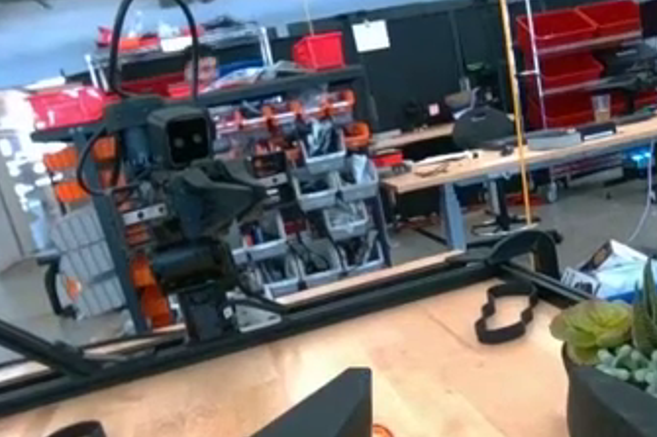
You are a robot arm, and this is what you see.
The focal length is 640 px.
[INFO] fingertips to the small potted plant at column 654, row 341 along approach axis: 252 millimetres
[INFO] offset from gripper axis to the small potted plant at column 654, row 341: right: 139 millimetres; down: 113 millimetres
